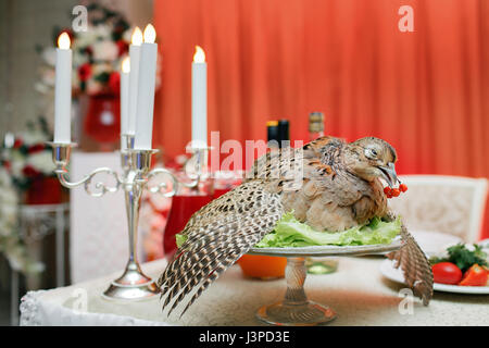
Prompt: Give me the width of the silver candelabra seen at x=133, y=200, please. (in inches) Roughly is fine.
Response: Close to 10 in.

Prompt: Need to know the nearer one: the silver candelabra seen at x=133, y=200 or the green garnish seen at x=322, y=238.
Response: The green garnish is closer to the camera.

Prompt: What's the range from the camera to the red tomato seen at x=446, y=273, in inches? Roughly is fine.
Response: Around 43 in.

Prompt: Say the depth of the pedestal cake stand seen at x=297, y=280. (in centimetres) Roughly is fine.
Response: Roughly 99 cm from the viewpoint.

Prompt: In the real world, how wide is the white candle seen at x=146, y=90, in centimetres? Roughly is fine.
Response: 2 cm

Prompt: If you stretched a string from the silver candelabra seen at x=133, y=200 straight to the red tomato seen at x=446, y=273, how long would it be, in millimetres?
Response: Roughly 507 mm in a straight line.

